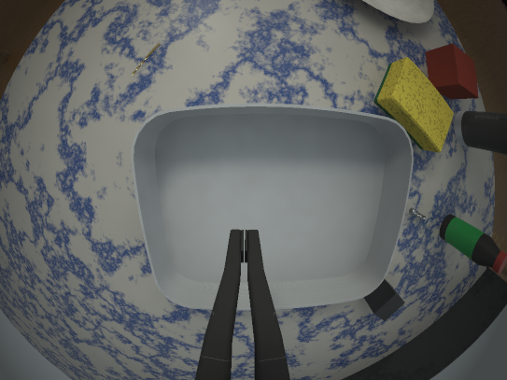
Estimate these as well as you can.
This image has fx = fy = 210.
- the drill bit at pixel column 146, row 58 separation from fingertips (cm): 21.6
- nearest to tool tip (the sponge at pixel column 415, row 105 vs the spot at pixel column 105, row 49): sponge at pixel column 415, row 105
- TCP lateral offset to the bin at pixel column 275, row 188 (cm): right: 3.4
- TCP-closest the block at pixel column 384, row 301 or the spot at pixel column 173, row 176: spot at pixel column 173, row 176
